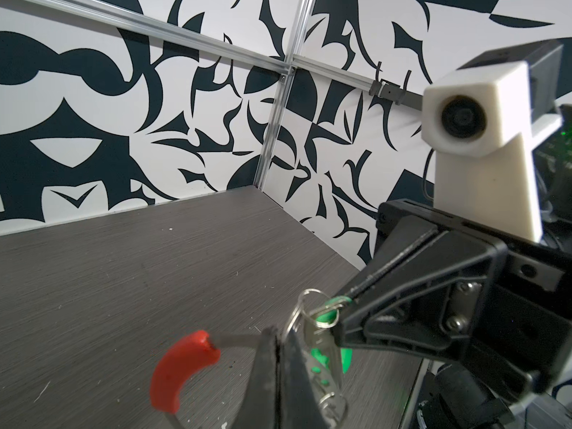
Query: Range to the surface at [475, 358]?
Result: 13.3 cm
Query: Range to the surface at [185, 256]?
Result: 56.8 cm
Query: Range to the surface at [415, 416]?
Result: 43.8 cm
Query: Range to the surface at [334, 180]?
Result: 80.8 cm
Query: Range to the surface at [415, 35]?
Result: 59.1 cm
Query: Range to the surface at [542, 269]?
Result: 11.7 cm
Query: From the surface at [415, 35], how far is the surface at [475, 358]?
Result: 69.7 cm
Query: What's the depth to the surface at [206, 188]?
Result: 83.8 cm
